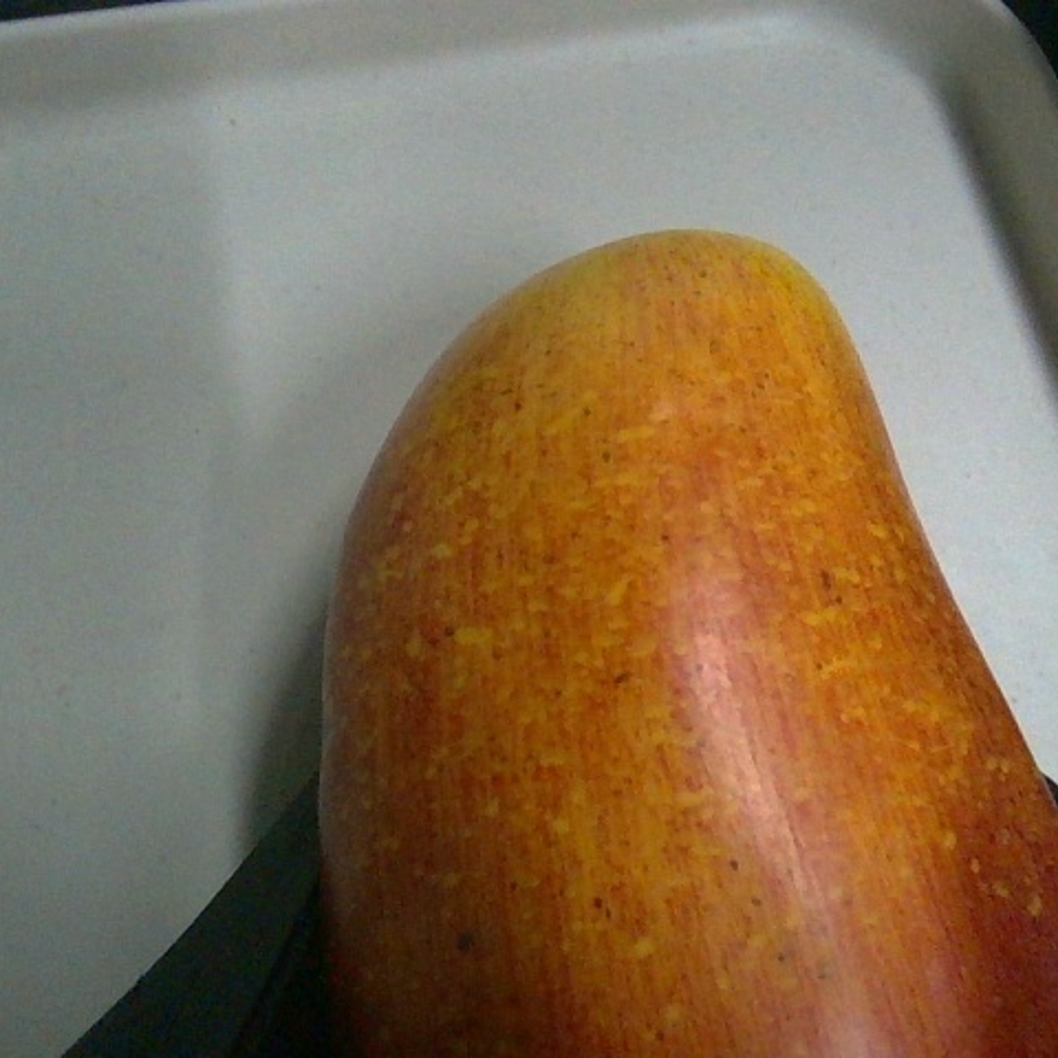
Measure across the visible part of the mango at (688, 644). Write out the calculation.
True size: about 5.1 cm
Edge pixels: (327, 644), (975, 644)
Size in pixels = 975 - 327 = 648 px
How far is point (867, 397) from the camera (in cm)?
7.9
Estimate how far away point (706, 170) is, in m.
0.131
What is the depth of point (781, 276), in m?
0.078
